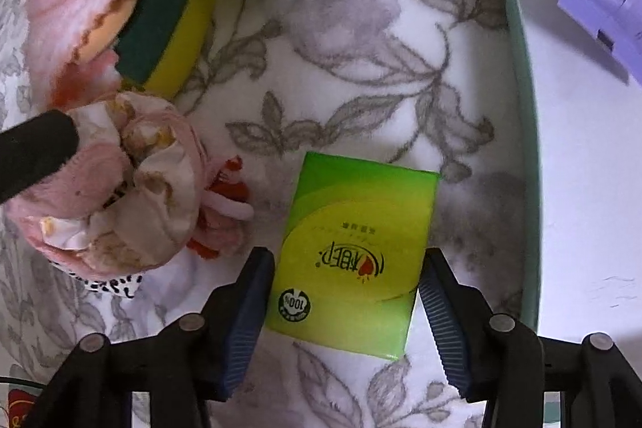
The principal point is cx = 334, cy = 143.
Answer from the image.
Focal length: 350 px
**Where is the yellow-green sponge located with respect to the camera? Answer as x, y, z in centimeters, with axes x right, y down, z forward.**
[-7.8, -6.1, 13.9]

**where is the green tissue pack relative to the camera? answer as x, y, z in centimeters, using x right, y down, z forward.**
[0.5, 2.0, 10.4]

